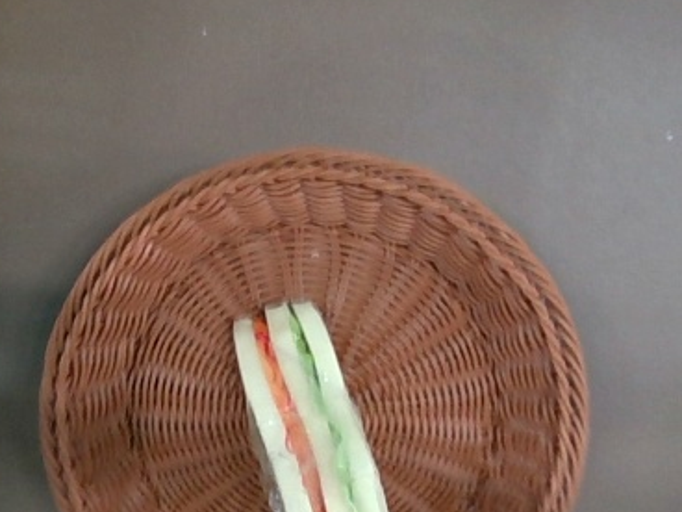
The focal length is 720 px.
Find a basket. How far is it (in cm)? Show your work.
Location: (106, 457)
Opposite edges: (41, 411), (586, 411)
Size in pixels = 586 − 41 = 545 px
True size ≈ 28.8 cm
Depth = focal length × true size ÷ size in pixels = 720 × 28.8 ÷ 545 = 38.0 cm
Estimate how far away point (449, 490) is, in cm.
43.0
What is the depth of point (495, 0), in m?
0.39
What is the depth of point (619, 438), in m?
0.44
